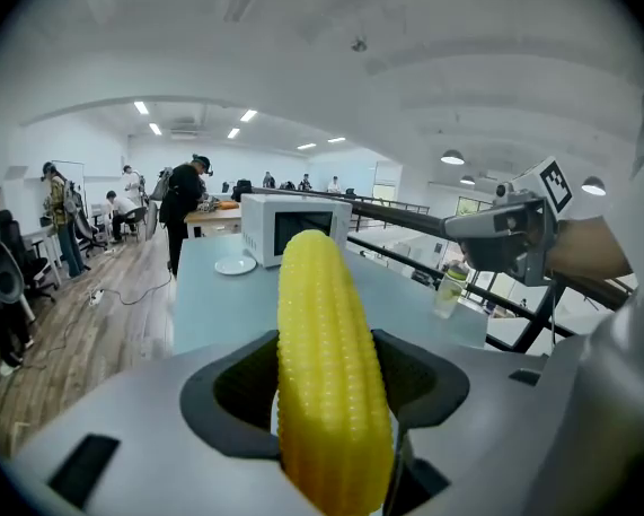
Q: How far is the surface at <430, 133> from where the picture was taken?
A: 3901 millimeters
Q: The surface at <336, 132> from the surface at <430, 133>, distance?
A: 3504 millimeters
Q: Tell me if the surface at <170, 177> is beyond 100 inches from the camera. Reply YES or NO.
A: NO
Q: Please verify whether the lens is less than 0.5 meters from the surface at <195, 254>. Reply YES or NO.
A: NO
